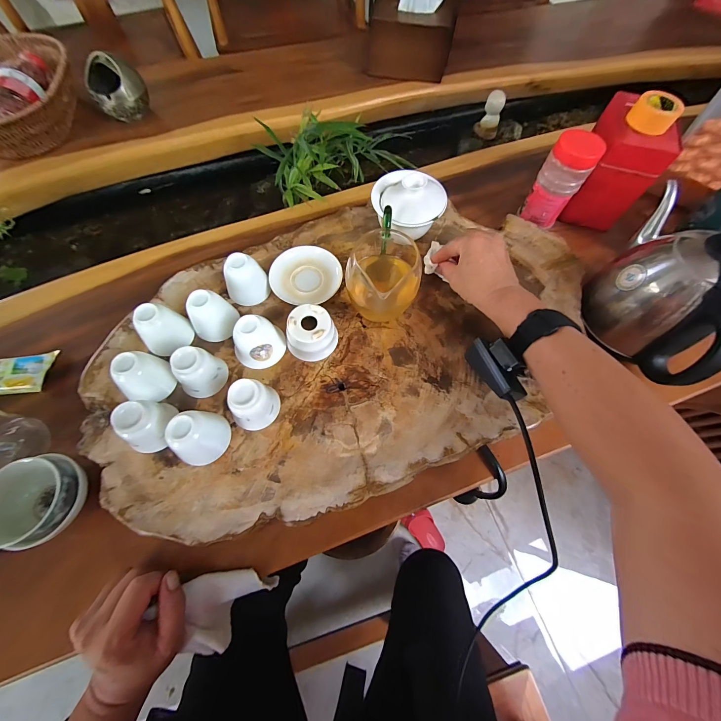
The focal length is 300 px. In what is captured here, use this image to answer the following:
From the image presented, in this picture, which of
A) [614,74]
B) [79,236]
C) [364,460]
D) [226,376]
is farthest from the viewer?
[614,74]

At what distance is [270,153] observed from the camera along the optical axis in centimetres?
58.1

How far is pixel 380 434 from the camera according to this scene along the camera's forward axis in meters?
0.33

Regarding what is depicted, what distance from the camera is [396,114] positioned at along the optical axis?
0.67m

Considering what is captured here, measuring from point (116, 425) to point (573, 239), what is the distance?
0.67 metres

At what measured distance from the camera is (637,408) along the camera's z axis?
0.713ft

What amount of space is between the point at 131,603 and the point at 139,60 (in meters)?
1.85

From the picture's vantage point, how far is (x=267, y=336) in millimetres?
337

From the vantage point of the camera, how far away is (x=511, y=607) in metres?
0.89

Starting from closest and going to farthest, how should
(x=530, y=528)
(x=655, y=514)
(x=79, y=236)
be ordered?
(x=655, y=514), (x=79, y=236), (x=530, y=528)

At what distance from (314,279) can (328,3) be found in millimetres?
1916

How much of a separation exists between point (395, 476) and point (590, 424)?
0.563 ft

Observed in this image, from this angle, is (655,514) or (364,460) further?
(364,460)

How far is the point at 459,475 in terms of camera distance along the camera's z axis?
0.35 m

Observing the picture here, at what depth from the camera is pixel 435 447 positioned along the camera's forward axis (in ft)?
1.04

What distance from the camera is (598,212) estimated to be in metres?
0.48

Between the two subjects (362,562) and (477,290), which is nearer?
(477,290)

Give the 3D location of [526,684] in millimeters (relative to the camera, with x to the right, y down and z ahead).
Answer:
(249, 486, 454)

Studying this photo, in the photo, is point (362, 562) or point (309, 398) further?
point (362, 562)

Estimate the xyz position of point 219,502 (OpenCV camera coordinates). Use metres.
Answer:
(-0.137, 0.138, 0.294)

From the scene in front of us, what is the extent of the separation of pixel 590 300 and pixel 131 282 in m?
0.65

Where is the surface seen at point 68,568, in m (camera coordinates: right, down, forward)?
(-0.297, 0.211, 0.308)

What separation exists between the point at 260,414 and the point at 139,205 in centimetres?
61.5
